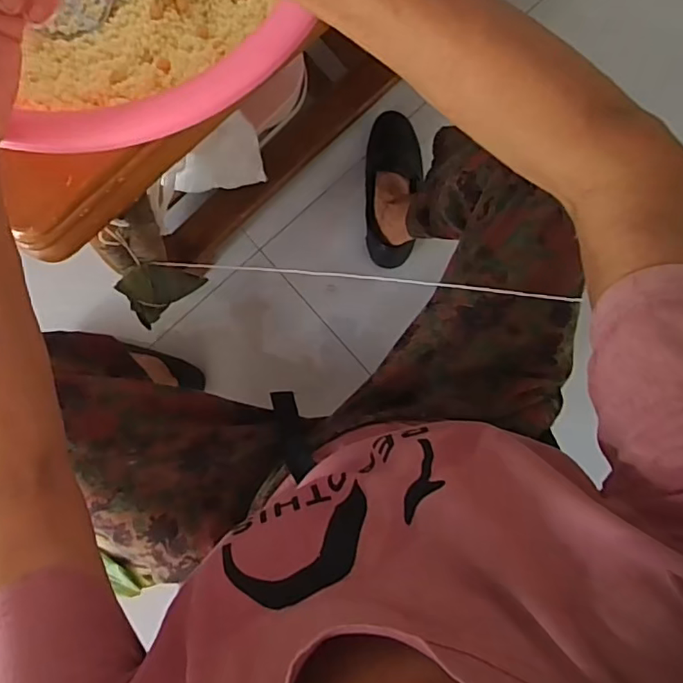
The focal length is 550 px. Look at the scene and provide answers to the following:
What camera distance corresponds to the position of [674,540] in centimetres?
18.8

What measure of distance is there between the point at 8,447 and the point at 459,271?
383mm

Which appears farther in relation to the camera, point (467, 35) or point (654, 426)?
point (467, 35)

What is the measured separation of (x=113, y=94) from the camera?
358 mm

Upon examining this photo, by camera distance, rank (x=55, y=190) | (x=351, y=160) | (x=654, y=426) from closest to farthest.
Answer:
(x=654, y=426) < (x=55, y=190) < (x=351, y=160)

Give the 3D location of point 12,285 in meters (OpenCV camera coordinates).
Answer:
(-0.187, -0.032, 0.315)

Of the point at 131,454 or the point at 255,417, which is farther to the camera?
the point at 255,417

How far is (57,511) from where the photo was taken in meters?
0.32

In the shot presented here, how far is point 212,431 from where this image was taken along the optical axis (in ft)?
1.71

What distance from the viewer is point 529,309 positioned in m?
0.49

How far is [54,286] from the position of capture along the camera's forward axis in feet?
2.57

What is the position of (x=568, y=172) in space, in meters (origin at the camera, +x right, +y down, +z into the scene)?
(0.108, -0.080, 0.264)

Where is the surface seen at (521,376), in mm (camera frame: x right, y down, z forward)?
(165, 32, 509)

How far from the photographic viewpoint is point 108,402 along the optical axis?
482 mm

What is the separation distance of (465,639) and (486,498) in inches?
2.58

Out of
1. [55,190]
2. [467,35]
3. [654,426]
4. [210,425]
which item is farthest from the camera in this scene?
[210,425]

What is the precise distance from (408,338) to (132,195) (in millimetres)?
276

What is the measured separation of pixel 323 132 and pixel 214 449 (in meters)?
0.49

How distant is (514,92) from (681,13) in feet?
2.51

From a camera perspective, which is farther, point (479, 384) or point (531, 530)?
point (479, 384)

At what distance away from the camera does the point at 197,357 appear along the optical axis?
89.3cm

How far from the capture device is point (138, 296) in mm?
540

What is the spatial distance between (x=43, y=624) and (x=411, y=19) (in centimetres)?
32.2
